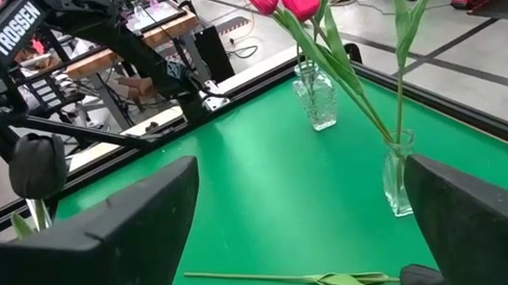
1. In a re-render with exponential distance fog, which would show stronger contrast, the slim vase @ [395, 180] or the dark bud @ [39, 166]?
the dark bud
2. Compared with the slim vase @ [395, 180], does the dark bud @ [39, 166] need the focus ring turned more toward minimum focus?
yes
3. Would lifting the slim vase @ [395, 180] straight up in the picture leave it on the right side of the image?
yes
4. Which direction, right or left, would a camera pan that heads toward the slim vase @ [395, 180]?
right
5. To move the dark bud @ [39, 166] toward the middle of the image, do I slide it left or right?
right
